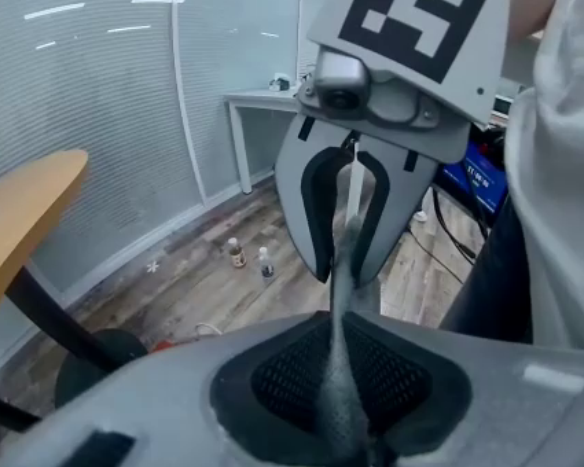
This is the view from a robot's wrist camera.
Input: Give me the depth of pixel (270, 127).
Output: 163.7 centimetres.
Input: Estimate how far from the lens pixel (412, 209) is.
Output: 10.8 centimetres.
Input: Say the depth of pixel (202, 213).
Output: 148.5 centimetres.
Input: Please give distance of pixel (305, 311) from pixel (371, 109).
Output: 91.1 centimetres.
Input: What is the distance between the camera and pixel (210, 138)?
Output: 129.2 centimetres.
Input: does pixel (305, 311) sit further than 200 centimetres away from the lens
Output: No.
